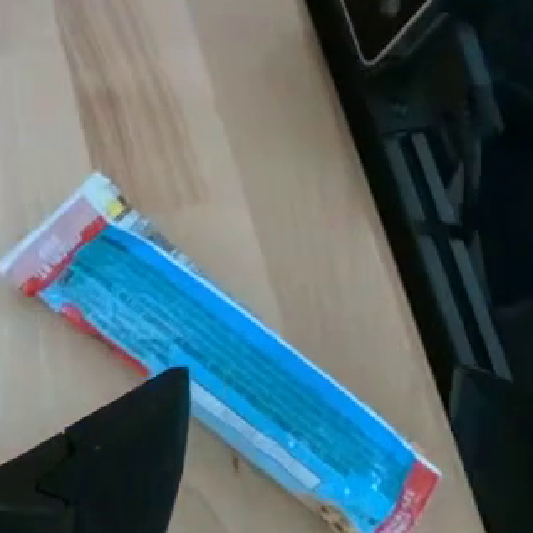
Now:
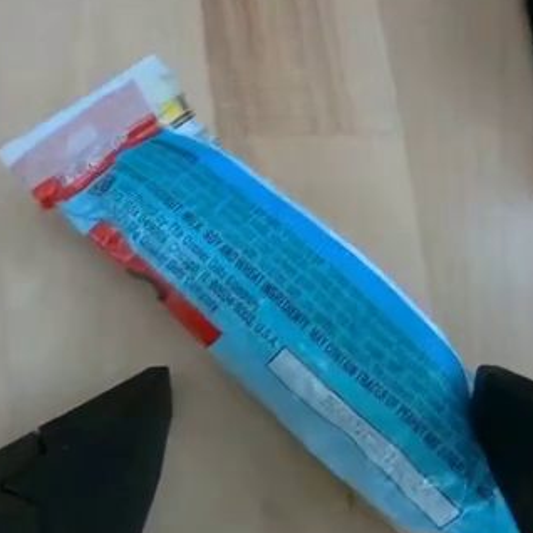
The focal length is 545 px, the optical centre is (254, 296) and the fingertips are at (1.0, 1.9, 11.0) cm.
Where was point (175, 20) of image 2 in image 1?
[66, 138]
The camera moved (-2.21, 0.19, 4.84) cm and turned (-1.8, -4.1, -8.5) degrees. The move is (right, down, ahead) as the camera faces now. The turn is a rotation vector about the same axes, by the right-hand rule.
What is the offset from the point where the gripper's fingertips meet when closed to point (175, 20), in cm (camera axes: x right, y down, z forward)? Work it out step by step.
Same point in image 1: (66, 138)
Lens distortion: small
With the camera's turn undone = (66, 138) rotated by (1.8, 4.1, 8.5) degrees = (133, 100)
Shift in y = 100 - 20 = 80 px
Pixels from centre = 100 - 296 = -196 px
Depth = (focal length * move down - pixels from centre * move ahead) / shift = (545 * 0.19 - (-196) * 4.84) / 80 = (103.55 - (-948.64)) / 80 = 1052.19 / 80 = 13.2 cm
Right of the camera = (x - centre x) * depth / focal length = (175 - 254) * 13.2 / 545 = -1.9 cm
Down from the camera = (y - centre y) * depth / focal length = (20 - 296) * 13.2 / 545 = -6.7 cm
From the fingertips = (right, down, depth) - fingertips = (-1.9, -6.7, 13.2) - (1.0, 1.9, 11.0) = (-2.9, -8.6, 2.2) cm
Would the fingertips close on that exact spot? no
